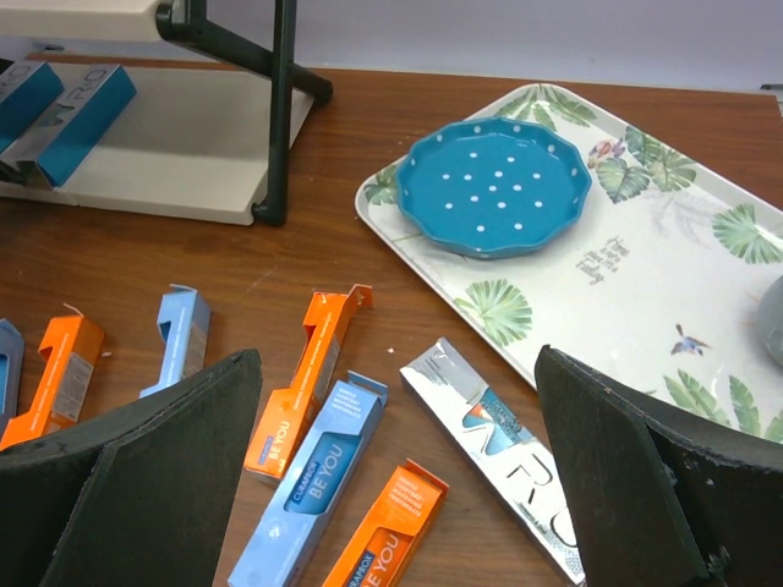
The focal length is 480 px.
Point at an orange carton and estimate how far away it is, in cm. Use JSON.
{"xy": [291, 409], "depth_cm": 37.2}
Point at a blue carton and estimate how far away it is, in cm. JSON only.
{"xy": [300, 510], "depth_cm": 34.0}
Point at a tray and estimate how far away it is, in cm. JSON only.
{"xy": [649, 292], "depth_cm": 43.2}
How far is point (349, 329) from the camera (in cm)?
44.8
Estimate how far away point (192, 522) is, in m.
0.102
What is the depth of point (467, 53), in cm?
64.6
